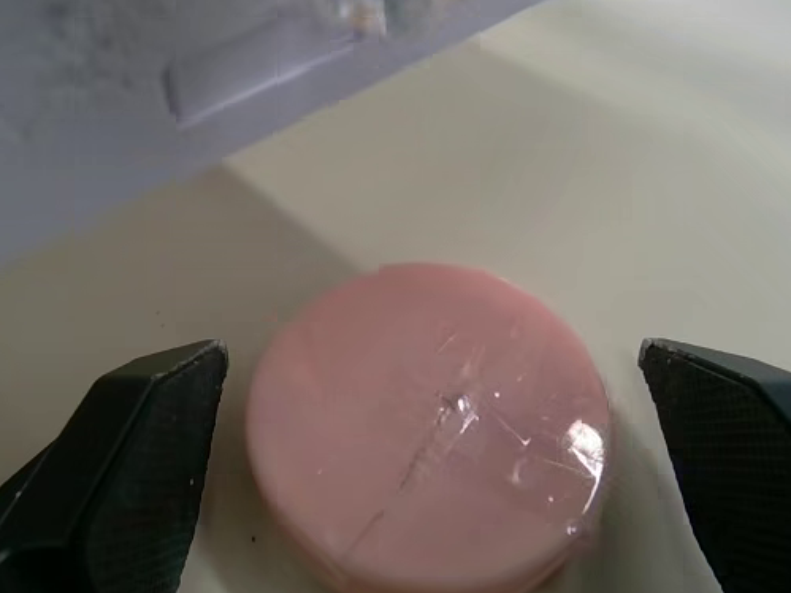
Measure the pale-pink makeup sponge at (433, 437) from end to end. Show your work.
True span ≈ 5.1 cm
Endpoints: (332, 290), (535, 585)
Span in the image = √((535 − 332)² + (585 − 290)²) = 358 px
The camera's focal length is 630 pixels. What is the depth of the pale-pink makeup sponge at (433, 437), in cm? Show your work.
Distance = focal length × true span / span in the image = 630 × 5.1 / 358 = 9.0 cm
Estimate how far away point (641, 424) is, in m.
0.103
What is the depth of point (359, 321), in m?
0.096
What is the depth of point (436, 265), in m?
0.102
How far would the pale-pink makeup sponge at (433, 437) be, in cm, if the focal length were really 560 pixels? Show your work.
Distance = focal length × true span / span in the image = 560 × 5.1 / 358 = 8.0 cm
